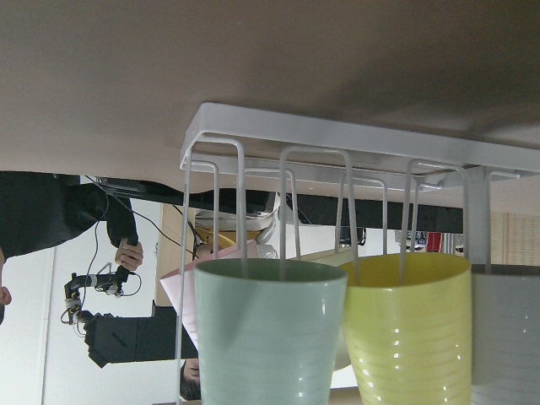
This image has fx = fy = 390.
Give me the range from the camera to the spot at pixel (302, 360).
16.4 centimetres
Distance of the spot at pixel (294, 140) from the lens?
19.8 centimetres
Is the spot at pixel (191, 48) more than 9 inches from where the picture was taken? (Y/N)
N
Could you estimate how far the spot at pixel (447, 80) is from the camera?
14.9 centimetres
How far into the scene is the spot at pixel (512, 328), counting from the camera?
20.5 centimetres
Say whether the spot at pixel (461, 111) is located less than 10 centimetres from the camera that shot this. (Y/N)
N
